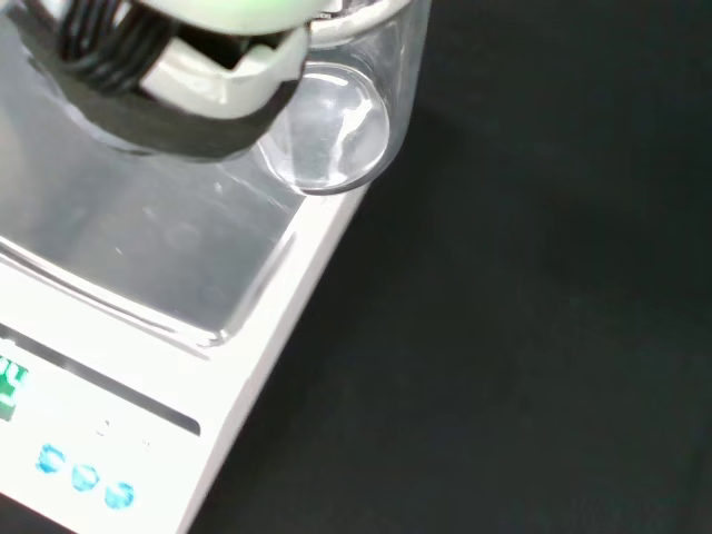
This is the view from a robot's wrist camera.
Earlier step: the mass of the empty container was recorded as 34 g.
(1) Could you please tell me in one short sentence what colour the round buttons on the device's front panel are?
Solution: The round buttons are blue.
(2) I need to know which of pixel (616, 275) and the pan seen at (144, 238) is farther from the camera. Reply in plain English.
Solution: In terms of distance to the camera, between pixel (616, 275) and the pan seen at (144, 238) the larger belongs to pixel (616, 275).
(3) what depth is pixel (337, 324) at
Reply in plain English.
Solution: The depth of pixel (337, 324) is 353 mm.
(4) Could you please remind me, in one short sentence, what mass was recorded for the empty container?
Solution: The empty container's mass was recorded as 34 g.
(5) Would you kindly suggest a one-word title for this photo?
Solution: Scale
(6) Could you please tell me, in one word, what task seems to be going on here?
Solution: Weighing
